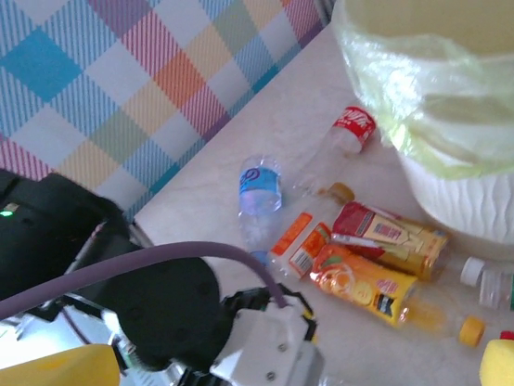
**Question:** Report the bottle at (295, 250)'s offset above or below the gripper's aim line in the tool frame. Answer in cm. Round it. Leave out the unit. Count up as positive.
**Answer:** -18

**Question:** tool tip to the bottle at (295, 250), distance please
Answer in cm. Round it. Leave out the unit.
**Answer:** 40

